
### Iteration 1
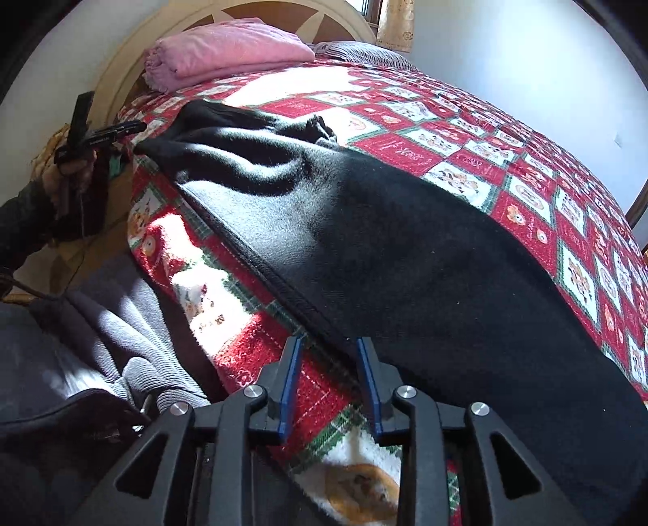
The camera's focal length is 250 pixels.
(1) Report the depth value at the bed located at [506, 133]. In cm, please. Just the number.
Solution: 46.2
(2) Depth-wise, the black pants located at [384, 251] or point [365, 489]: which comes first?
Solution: point [365, 489]
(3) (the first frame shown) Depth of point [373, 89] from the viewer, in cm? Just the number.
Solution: 47.1
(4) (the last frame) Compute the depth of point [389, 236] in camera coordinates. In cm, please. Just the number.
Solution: 16.3

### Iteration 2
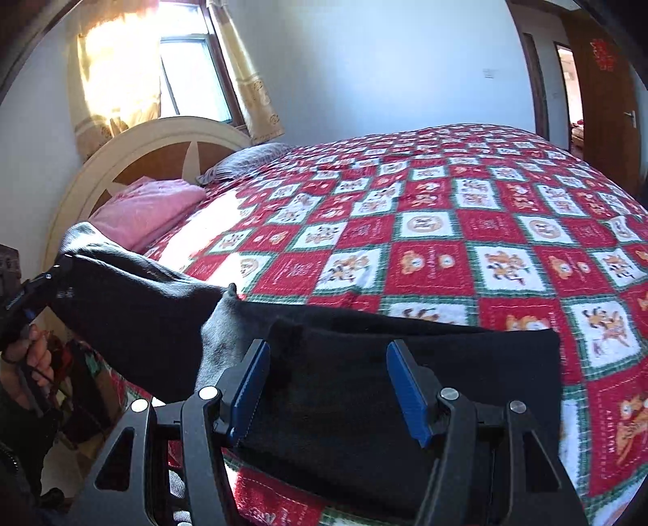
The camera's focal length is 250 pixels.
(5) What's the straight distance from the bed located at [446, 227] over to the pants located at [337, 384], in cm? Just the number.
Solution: 25.9
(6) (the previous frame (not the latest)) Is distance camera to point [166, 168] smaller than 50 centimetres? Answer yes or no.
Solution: Yes
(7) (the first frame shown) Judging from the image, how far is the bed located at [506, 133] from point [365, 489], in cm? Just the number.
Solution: 78.6
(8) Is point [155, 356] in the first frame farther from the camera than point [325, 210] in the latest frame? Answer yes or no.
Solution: No
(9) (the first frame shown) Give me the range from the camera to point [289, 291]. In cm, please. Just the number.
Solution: 15.4
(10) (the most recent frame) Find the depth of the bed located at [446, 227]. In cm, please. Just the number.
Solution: 31.2
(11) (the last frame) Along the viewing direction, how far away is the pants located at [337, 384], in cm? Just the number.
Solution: 17.0
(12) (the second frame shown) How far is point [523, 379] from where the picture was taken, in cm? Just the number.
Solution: 12.0
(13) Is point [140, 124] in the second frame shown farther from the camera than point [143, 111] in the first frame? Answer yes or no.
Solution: Yes
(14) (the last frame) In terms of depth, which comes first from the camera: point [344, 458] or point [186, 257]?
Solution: point [344, 458]
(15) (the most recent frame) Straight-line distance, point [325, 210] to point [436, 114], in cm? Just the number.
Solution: 205.8
